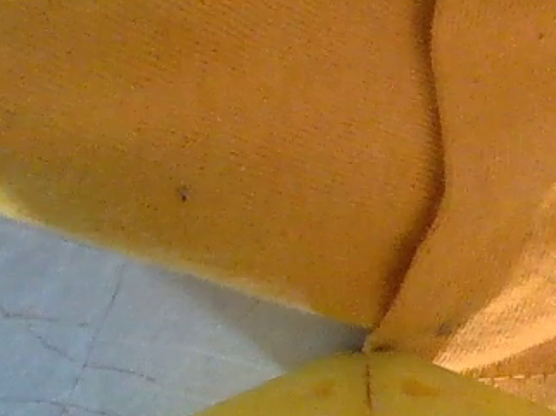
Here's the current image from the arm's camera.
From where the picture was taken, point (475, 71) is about 0.073 m away.
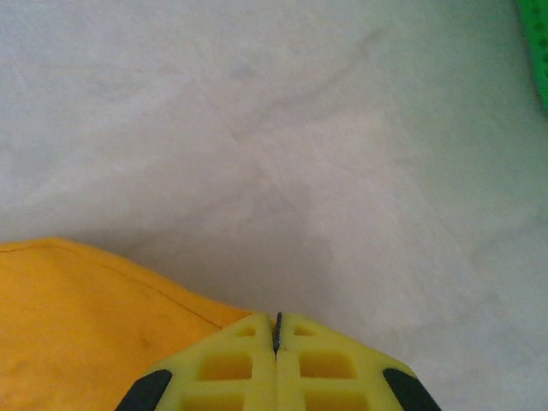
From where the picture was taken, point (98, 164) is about 0.178 m away.
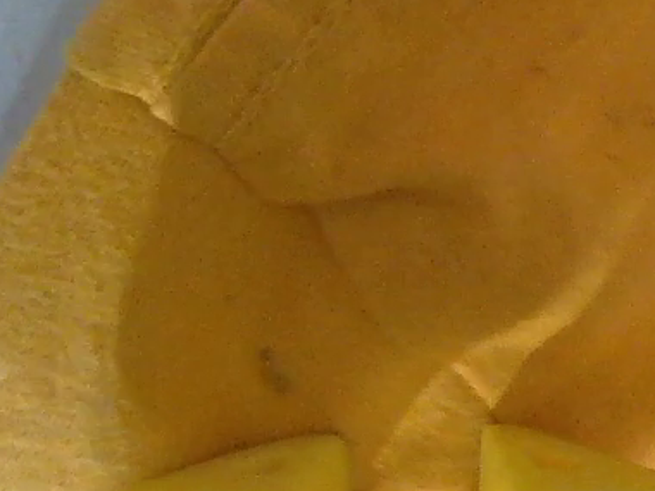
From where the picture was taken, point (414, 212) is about 0.078 m away.
